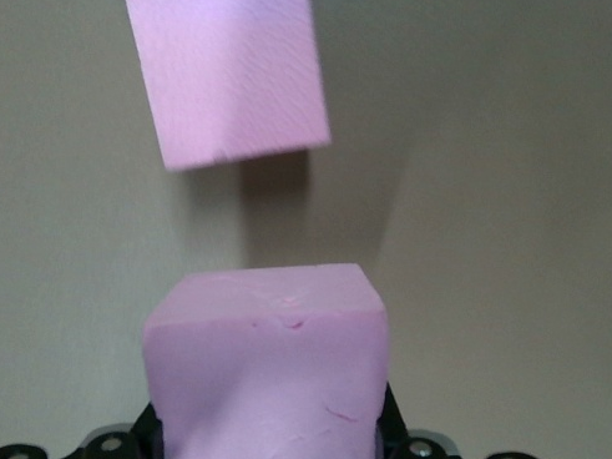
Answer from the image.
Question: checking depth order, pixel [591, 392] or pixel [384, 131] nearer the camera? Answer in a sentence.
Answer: Comparing pixel [591, 392] with pixel [384, 131], the nearer to the camera is pixel [384, 131].

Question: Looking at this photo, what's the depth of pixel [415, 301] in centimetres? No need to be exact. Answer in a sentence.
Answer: From where the picture was taken, pixel [415, 301] is about 26 cm away.

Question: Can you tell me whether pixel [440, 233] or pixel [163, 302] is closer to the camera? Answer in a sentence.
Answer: From the camera's viewpoint, the closer of pixel [440, 233] and pixel [163, 302] is pixel [163, 302].

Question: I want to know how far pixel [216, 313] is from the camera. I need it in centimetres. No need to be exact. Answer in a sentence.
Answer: Pixel [216, 313] lies at roughly 12 cm from the camera.

